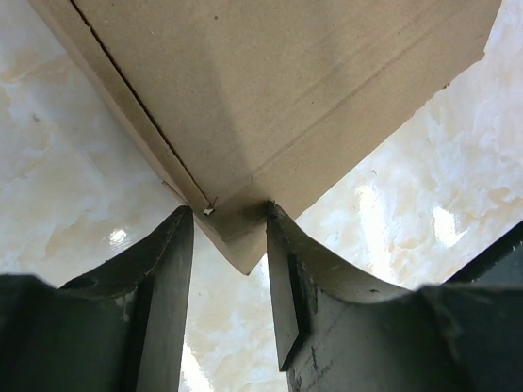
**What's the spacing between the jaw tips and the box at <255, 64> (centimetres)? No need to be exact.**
6 centimetres

